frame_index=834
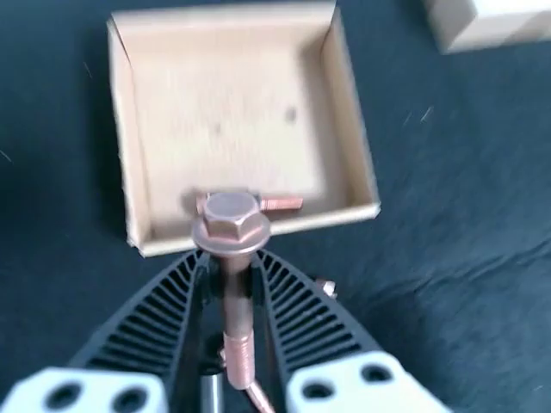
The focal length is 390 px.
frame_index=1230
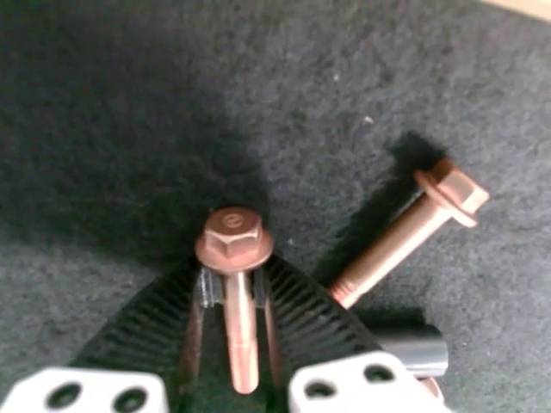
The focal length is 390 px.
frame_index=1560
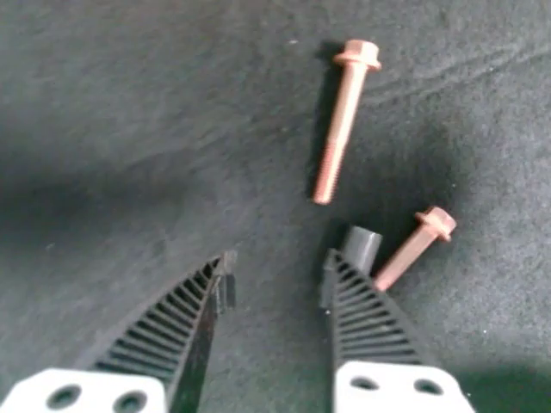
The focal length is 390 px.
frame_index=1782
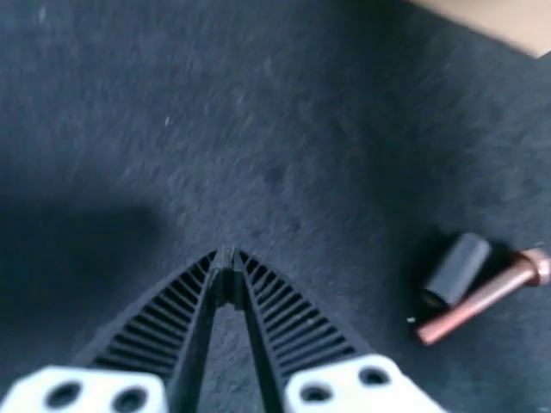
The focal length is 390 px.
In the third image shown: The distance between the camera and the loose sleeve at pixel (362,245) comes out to 0.175 m.
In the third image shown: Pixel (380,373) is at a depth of 0.076 m.
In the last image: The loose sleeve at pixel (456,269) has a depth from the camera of 0.166 m.
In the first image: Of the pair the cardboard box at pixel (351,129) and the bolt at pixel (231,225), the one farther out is the cardboard box.
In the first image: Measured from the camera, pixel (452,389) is 0.290 m away.
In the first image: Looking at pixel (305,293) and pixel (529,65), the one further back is pixel (529,65).
